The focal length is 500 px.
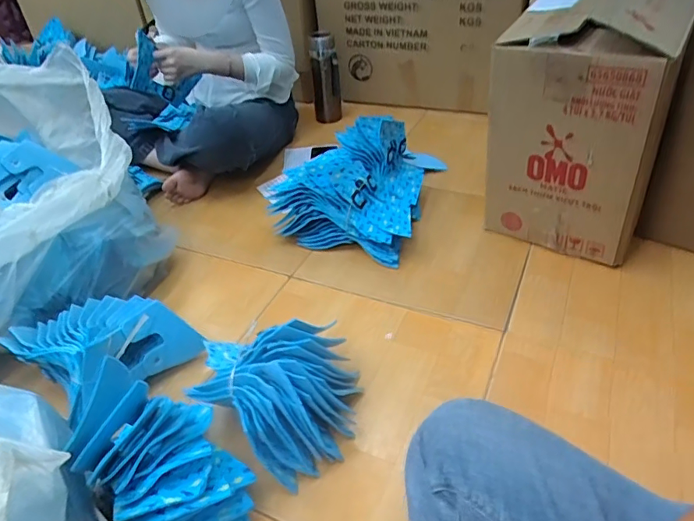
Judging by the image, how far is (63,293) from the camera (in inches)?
31.19

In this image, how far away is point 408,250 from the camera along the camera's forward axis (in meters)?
0.959

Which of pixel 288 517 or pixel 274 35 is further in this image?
pixel 274 35

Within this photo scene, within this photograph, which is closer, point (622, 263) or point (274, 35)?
point (622, 263)

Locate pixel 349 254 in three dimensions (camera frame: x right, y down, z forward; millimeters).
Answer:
(5, -11, 971)

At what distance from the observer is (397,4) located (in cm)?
143.9

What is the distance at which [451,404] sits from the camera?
502mm

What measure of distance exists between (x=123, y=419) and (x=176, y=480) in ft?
0.306

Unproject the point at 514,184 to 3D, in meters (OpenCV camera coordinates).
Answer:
(0.305, -0.138, 0.906)

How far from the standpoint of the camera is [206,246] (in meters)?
1.088

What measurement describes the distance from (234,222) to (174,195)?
0.702 feet

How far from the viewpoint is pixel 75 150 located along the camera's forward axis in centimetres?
102.2

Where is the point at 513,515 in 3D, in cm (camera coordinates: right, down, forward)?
(13.8, 21.1, 41.1)

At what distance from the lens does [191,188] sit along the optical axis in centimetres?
118.4

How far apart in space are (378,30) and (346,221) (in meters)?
0.839

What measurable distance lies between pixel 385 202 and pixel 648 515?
0.684 metres

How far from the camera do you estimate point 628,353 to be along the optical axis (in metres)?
0.736

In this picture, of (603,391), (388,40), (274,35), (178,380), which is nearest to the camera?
(603,391)

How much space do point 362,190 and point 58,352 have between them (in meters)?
0.579

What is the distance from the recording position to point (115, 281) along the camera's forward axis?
2.799 ft

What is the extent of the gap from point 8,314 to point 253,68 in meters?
0.821

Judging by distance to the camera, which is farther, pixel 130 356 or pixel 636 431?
pixel 130 356

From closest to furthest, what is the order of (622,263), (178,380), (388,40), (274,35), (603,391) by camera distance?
(603,391), (178,380), (622,263), (274,35), (388,40)
